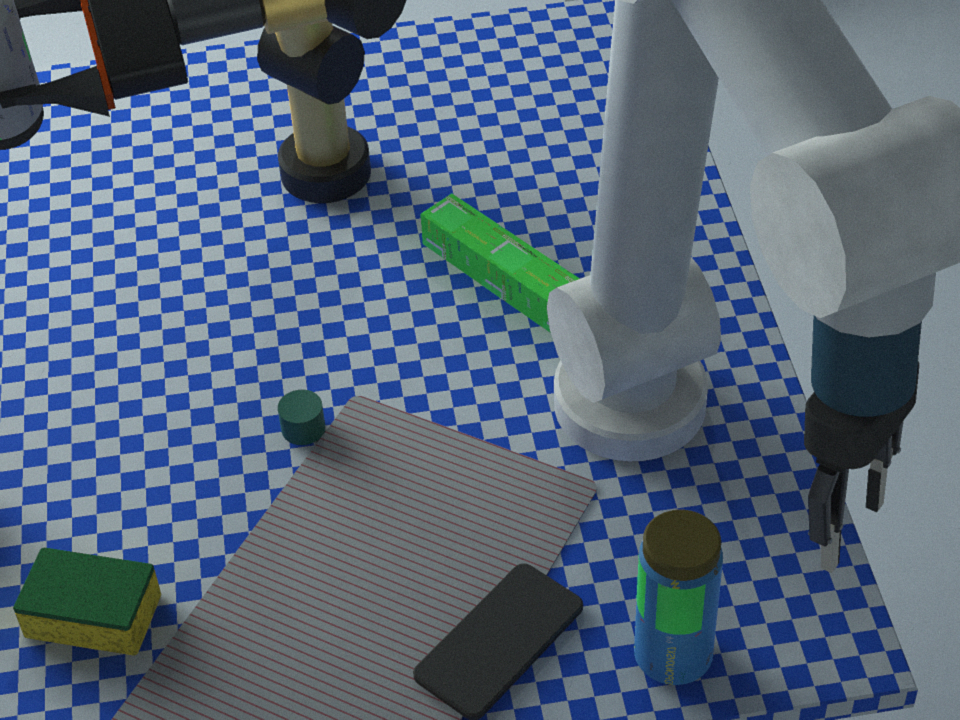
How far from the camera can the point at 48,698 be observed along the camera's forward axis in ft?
4.597

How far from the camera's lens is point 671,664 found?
136.3cm

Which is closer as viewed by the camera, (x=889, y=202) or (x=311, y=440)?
(x=889, y=202)

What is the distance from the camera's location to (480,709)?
1369 mm

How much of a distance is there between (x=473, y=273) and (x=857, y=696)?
21.82 inches

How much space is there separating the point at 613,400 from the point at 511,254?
20.9 centimetres

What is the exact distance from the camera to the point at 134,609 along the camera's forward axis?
1.406 metres

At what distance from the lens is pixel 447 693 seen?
1.380 m

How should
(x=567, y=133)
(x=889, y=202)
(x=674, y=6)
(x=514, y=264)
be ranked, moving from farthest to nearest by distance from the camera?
(x=567, y=133), (x=514, y=264), (x=674, y=6), (x=889, y=202)

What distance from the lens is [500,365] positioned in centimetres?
162.8

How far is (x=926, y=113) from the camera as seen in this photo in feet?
3.445

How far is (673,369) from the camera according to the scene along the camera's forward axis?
1.501 meters

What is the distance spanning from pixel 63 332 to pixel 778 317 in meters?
1.548

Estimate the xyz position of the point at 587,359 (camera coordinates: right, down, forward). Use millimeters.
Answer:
(89, 0, 1482)

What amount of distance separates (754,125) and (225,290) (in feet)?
2.429

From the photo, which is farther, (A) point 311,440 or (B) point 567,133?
(B) point 567,133

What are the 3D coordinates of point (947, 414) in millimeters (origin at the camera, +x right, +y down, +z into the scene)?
(728, 85, 2793)
